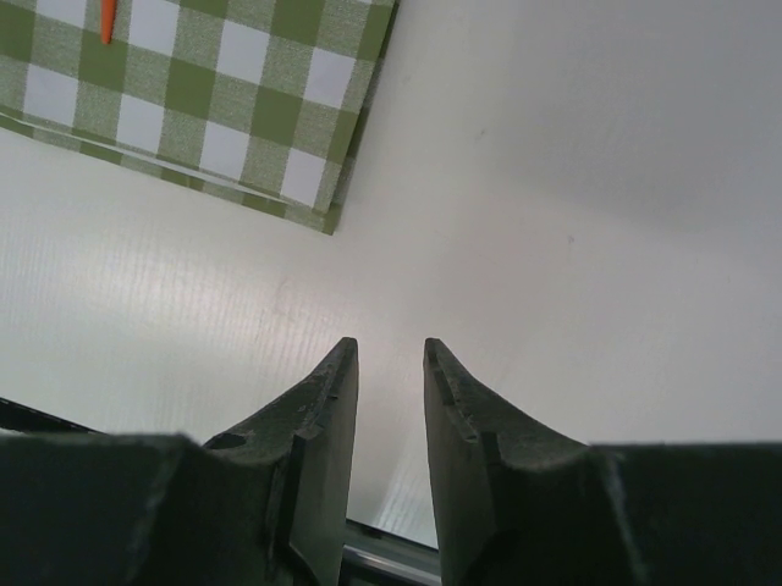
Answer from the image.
**Question:** hmm, the cloth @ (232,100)... left of my hand or right?
**Answer:** left

**Question:** What is the depth value of the cloth in mm? Just the number.
**Answer:** 247

